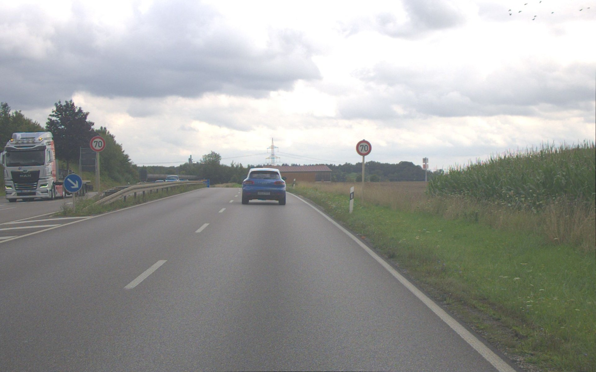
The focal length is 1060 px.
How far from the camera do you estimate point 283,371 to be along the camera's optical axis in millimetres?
8016

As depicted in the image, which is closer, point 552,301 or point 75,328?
point 75,328

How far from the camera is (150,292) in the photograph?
1297 centimetres

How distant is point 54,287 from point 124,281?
1.03 meters

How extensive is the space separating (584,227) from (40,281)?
1048 centimetres

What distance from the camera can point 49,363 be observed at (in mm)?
8307

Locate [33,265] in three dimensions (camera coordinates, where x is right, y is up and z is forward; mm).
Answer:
(-4134, -1298, 16723)

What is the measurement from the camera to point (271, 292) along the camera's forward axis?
1329 centimetres

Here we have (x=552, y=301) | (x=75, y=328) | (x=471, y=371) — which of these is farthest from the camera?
(x=552, y=301)

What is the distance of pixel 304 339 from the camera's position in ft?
31.8

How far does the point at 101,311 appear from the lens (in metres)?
11.4

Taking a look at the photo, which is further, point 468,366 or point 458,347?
point 458,347

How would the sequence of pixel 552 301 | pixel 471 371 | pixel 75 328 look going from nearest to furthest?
pixel 471 371 → pixel 75 328 → pixel 552 301

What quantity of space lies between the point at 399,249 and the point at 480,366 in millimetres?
11032

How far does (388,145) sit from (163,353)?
32758 mm

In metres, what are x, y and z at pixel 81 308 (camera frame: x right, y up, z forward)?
(-2.34, -1.37, 11.62)

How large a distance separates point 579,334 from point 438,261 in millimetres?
7720

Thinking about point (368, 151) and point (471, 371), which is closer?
point (471, 371)

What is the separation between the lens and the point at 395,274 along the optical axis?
15.8 meters

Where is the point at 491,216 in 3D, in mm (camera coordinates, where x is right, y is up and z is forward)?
(5231, -918, 28418)

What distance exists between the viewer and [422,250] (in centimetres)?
1882

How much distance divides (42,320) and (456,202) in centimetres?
2606

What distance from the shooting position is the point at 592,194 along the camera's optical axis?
2302 cm
